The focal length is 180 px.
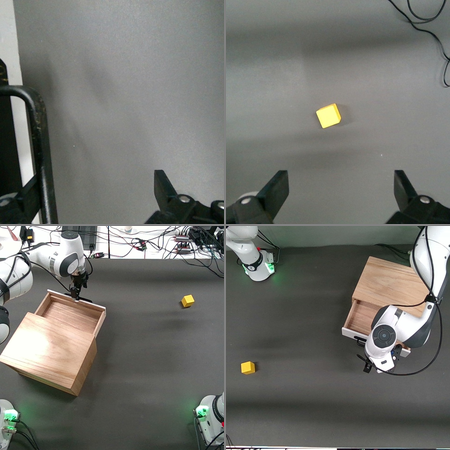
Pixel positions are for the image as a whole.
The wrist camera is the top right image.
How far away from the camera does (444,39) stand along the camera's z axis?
0.472 m

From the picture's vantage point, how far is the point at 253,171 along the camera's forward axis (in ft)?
1.971

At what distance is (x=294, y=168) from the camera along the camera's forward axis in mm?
583

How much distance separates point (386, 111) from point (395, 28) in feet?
0.758

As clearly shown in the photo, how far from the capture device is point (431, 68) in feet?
1.599

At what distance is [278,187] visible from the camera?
0.441 feet

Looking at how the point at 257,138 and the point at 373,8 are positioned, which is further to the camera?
the point at 257,138

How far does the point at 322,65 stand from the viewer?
521 millimetres

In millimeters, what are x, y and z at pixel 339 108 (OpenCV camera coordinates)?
(4, -9, 535)

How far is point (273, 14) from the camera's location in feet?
1.692

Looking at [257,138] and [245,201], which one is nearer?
[245,201]

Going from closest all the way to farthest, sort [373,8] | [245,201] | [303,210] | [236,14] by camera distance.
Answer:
1. [245,201]
2. [373,8]
3. [236,14]
4. [303,210]

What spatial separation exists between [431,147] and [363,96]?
255 millimetres

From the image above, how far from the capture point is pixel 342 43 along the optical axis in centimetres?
50.6

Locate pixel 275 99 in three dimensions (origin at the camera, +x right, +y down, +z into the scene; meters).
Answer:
(-0.187, -0.038, 0.553)

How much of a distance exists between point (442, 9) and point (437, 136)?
353 mm

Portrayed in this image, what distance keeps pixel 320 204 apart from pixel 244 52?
1.722 ft
